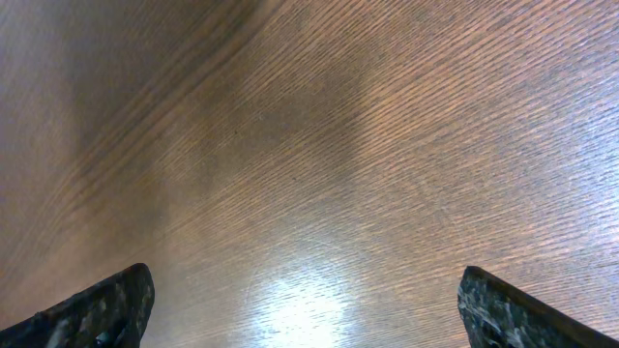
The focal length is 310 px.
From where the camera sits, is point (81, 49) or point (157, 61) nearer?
point (157, 61)

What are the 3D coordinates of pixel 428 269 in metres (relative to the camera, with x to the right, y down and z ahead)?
(0.072, 0.057, 0.184)

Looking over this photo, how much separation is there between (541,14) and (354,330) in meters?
0.21

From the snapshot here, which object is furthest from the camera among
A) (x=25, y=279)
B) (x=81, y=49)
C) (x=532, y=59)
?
(x=25, y=279)

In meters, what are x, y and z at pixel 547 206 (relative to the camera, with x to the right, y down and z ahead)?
(0.115, 0.016, 0.149)

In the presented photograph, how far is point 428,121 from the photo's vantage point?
0.16 metres

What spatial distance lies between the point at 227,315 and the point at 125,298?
216mm

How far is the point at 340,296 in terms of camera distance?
21.7cm

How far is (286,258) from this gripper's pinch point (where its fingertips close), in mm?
136

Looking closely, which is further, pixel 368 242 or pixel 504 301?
pixel 368 242

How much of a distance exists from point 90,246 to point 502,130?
1.288 feet

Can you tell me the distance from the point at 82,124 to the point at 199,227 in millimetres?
146

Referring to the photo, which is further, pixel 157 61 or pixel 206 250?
pixel 206 250

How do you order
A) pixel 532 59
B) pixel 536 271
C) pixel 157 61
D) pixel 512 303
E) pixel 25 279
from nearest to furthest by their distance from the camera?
pixel 512 303 → pixel 532 59 → pixel 536 271 → pixel 157 61 → pixel 25 279

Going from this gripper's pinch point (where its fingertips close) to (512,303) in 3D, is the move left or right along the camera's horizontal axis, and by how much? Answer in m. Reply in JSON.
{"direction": "right", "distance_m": 0.047}

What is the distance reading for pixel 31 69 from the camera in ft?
0.94

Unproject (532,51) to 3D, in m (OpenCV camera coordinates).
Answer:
(0.097, -0.052, 0.134)

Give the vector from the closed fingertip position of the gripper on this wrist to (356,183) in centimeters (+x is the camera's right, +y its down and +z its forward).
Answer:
(2.9, -2.9, 9.2)

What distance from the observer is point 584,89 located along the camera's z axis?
131mm

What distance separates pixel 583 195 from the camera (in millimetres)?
142

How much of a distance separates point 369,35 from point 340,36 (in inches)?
0.61

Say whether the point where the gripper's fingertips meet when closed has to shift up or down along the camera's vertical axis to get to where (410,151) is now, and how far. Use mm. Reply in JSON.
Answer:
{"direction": "up", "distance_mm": 46}

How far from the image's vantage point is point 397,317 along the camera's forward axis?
0.20 meters

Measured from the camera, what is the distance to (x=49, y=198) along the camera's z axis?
1.131 feet

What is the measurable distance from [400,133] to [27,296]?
0.58 m

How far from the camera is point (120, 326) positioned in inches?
3.18

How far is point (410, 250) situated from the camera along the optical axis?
0.607 ft
